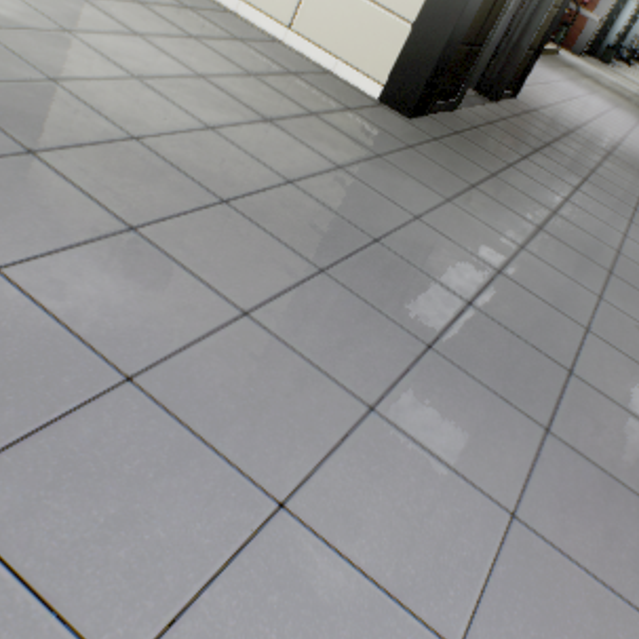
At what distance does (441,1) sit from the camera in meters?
4.43

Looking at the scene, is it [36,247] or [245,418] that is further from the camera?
[36,247]

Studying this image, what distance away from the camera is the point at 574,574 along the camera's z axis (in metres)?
1.88

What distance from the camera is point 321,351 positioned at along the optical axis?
2.21 metres

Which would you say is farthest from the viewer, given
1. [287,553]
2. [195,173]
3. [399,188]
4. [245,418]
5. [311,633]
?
[399,188]

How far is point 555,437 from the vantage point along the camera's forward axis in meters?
2.35

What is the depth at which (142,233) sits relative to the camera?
7.64 ft

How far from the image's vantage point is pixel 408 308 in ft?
8.66

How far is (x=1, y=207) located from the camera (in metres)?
2.14

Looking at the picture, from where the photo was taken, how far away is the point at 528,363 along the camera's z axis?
2.68m

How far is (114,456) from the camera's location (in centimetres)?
161

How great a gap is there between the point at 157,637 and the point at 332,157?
2703mm

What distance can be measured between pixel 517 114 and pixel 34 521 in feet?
21.4

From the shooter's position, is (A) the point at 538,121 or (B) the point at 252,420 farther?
(A) the point at 538,121

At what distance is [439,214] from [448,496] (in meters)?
1.99

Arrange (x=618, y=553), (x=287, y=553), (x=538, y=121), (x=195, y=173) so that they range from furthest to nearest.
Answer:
(x=538, y=121)
(x=195, y=173)
(x=618, y=553)
(x=287, y=553)

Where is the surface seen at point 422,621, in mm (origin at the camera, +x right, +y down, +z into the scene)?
(240, 654, 1592)

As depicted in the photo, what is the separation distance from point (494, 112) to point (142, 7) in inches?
140

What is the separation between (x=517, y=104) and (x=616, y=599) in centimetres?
652

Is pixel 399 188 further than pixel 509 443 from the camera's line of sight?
Yes

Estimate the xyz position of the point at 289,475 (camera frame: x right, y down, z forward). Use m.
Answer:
(-0.06, 0.37, 1.76)

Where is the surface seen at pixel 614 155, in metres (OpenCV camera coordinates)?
(3.43, -1.91, 7.32)

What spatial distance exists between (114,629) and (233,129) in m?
2.51
